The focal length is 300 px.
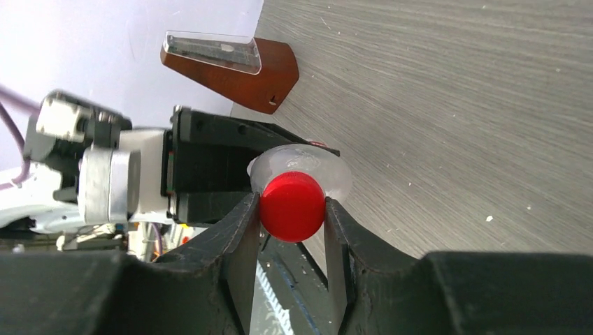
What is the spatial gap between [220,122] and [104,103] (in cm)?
58.3

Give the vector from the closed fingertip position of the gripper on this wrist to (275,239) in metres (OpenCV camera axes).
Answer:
(-0.036, 0.103, 0.359)

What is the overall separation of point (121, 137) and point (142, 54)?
0.554 metres

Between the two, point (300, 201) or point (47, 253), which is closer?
point (47, 253)

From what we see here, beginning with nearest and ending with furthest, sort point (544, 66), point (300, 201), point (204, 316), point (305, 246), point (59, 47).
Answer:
point (204, 316), point (300, 201), point (544, 66), point (305, 246), point (59, 47)

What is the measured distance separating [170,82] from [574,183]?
2.365 feet

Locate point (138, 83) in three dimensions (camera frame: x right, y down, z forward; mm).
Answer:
(-355, -189, 666)

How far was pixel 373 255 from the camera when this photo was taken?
0.247ft

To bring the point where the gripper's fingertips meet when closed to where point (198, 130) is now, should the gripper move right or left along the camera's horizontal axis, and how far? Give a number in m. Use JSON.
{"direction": "left", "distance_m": 0.066}

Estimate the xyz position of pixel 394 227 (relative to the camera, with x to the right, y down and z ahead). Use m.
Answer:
(0.102, 0.062, 0.319)

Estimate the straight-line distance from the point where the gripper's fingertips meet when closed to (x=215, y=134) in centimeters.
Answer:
9.6

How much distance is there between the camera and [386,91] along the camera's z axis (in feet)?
1.125

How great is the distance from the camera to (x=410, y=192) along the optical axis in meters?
0.308

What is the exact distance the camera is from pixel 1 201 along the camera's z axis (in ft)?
1.094

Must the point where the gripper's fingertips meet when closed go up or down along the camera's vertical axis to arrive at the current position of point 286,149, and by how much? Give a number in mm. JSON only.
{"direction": "up", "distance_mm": 29}

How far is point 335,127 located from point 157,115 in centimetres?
50.1

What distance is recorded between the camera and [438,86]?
0.955 ft

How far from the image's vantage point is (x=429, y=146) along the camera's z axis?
294 mm

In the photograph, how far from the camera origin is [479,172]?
0.255 meters

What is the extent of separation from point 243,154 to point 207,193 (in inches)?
1.97

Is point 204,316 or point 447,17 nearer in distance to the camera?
point 204,316

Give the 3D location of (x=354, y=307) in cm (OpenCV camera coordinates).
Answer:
(1.3, 3.1, 6.8)

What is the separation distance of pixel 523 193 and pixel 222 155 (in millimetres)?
233

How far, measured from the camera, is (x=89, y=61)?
1.988 feet

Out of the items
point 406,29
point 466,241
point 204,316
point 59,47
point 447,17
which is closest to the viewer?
point 204,316

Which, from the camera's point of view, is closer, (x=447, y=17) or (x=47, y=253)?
(x=47, y=253)

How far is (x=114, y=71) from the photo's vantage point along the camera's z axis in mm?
634
